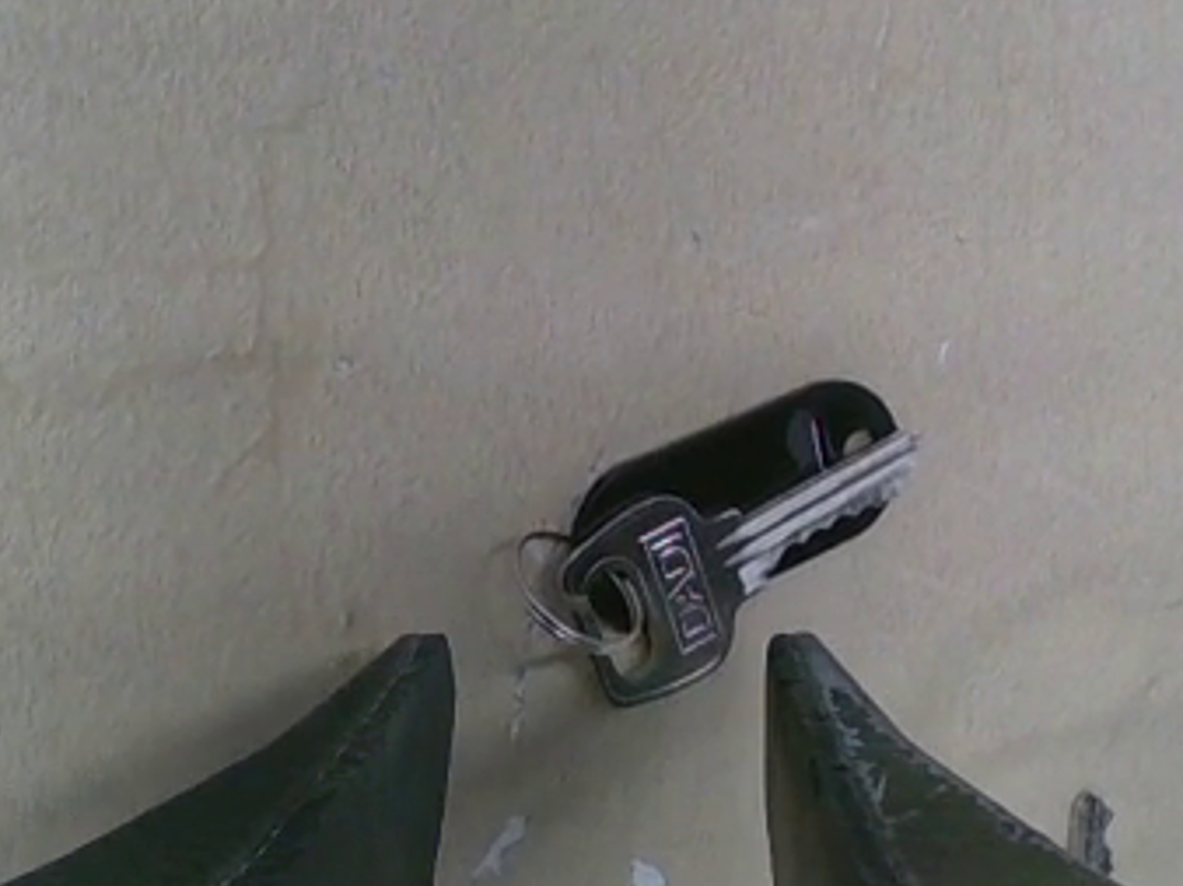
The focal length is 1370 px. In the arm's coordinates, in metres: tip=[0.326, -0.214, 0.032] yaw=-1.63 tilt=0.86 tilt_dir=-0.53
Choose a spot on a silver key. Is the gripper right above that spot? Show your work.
Silver key: at (659, 579)
Where the gripper would land: (541, 630)
Gap right in the image ≈ 0.014 m
Gap up in the image ≈ 0.006 m
Image right, in the arm's axes = (cos(yaw), sin(yaw)) = (cos(-1.63), sin(-1.63)) = (-0.059, -0.998)
Image up, in the arm's axes = (-sin(yaw), cos(yaw)) = (0.998, -0.059)
Move = gap right × image right + gap up × image up = 0.014 × (-0.059, -0.998) + 0.006 × (0.998, -0.059) = (0.005, -0.014) m
New position = tip + move = (0.326, -0.214) + (0.005, -0.014) = (0.331, -0.228) m
Distance to move = √(0.005² + (-0.014)²) = 0.015 m
Lined up (within 0.02 m)? 0.015 < 0.02, so yes
